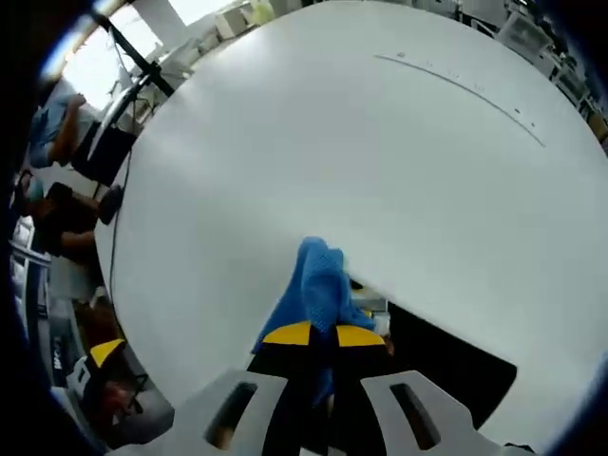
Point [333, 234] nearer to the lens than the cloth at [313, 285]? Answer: No.
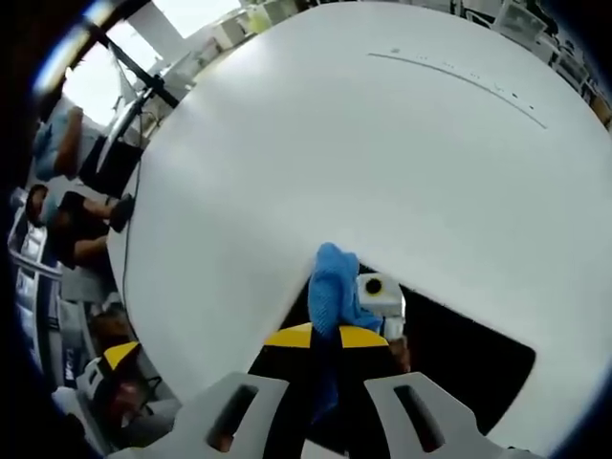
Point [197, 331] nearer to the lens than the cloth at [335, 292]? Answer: No.
